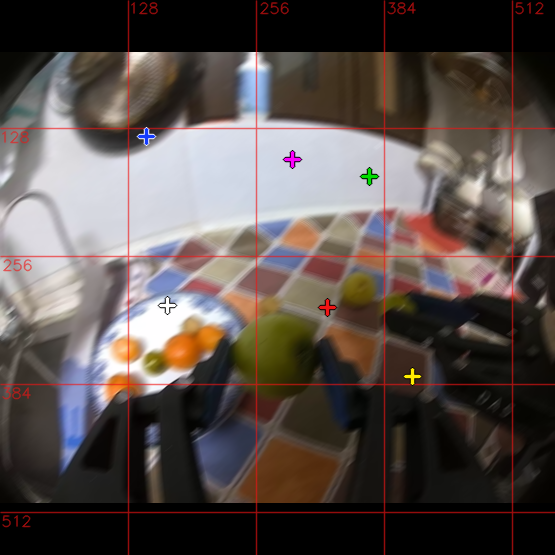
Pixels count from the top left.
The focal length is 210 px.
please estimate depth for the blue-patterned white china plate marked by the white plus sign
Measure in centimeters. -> 27.8
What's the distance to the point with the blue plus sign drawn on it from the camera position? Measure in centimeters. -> 23.2
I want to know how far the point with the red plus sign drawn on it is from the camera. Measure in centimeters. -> 28.9
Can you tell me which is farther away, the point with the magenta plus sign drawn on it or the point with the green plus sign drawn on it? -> point with the green plus sign drawn on it
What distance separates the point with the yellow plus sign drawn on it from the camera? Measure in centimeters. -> 19.5
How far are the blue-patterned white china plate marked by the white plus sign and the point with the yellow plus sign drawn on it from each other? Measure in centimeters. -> 33.5
